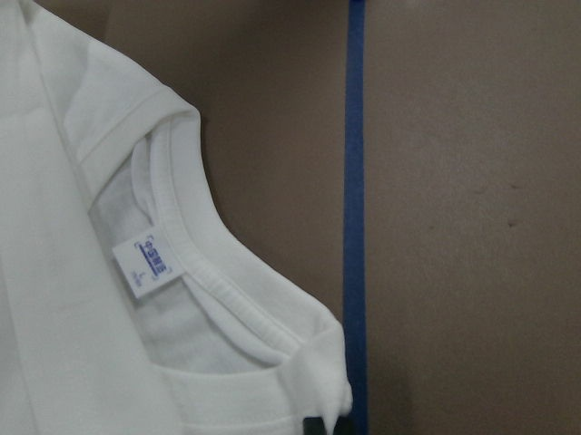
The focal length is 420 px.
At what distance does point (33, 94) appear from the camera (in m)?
0.261

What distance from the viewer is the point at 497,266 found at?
7.58 inches

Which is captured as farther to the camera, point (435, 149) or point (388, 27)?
point (388, 27)

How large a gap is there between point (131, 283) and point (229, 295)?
0.158 feet

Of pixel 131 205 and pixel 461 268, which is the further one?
pixel 131 205

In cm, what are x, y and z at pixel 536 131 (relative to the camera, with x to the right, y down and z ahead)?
(13.0, -4.5, 22.2)

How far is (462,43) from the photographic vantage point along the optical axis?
0.828ft

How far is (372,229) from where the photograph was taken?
20.5cm

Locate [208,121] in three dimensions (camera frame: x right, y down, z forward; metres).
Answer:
(-0.048, -0.054, 0.242)

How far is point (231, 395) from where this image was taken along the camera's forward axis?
175mm

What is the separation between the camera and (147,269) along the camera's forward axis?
0.203m

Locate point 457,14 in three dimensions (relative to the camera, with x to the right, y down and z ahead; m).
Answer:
(0.104, -0.126, 0.262)

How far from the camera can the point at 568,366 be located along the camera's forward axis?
6.78 inches

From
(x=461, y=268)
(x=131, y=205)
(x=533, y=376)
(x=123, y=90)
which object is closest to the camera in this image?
(x=533, y=376)

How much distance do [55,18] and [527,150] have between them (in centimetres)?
31.2

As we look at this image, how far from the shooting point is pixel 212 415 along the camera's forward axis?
0.567 feet

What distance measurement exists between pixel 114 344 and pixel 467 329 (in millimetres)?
154

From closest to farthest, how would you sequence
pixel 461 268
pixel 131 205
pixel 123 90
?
pixel 461 268
pixel 131 205
pixel 123 90

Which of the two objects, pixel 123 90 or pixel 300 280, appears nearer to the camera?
pixel 300 280

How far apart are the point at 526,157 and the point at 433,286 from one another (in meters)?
0.088

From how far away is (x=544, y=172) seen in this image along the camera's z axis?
211mm

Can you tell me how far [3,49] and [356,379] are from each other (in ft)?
0.999
